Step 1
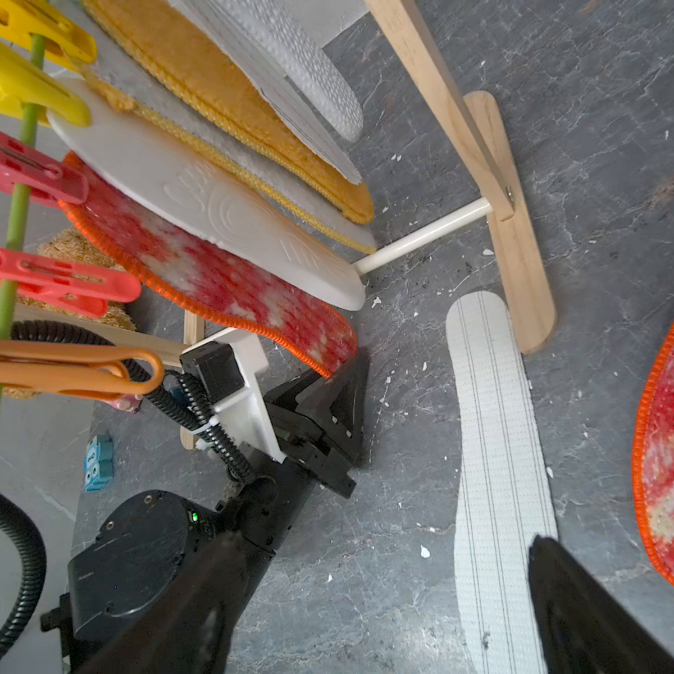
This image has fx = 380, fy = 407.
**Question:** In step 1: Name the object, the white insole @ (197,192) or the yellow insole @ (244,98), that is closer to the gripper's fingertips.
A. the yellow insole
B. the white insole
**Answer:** B

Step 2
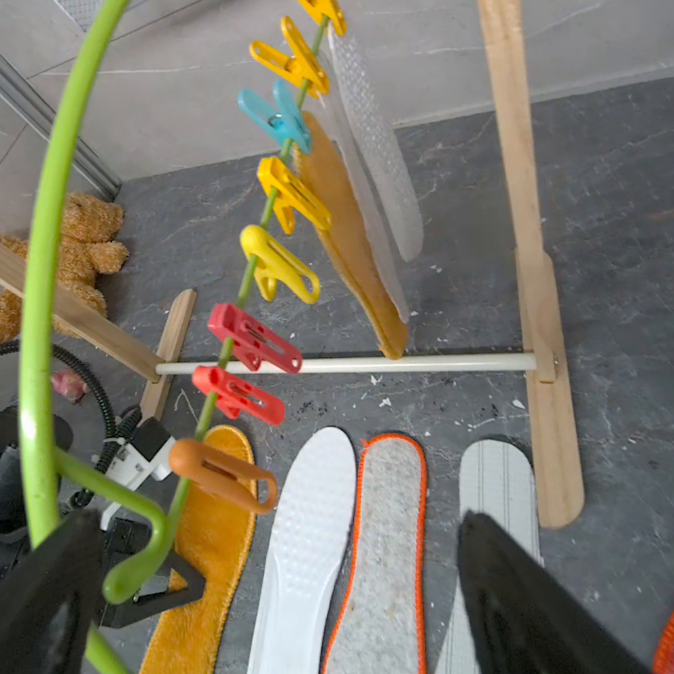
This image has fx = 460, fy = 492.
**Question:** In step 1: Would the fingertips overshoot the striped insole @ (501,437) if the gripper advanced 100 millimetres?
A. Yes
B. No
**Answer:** B

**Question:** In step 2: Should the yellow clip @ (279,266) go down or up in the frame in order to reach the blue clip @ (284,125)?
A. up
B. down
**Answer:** A

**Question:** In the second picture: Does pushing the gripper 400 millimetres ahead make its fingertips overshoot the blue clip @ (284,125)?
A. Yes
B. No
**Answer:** A

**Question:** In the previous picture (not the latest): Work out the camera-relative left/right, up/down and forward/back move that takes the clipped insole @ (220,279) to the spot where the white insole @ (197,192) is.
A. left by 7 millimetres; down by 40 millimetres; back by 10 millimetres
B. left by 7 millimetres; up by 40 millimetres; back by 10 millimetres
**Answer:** B

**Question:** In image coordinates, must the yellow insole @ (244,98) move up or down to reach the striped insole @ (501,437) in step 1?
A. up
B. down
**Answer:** B

